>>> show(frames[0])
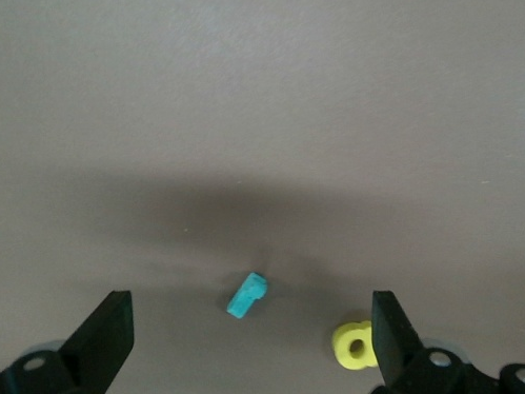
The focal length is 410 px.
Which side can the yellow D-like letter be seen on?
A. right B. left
A.
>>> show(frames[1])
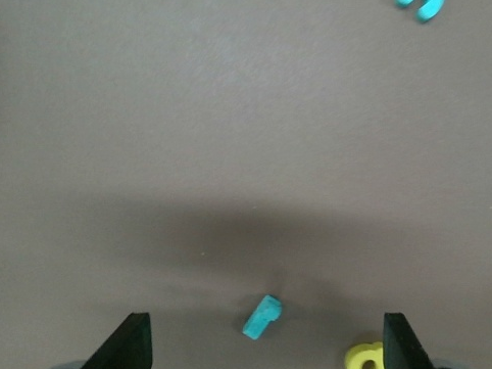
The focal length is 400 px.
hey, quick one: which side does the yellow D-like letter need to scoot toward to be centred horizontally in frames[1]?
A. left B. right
A.
